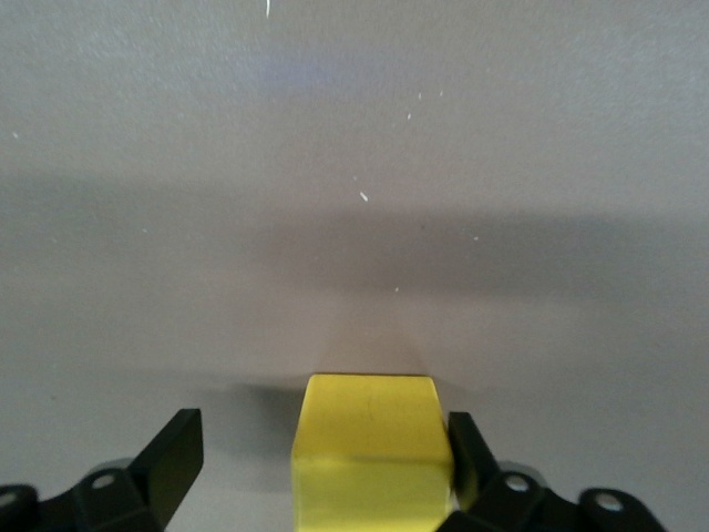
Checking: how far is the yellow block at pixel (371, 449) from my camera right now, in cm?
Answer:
12.7
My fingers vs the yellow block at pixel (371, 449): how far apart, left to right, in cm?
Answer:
1.5 to the right
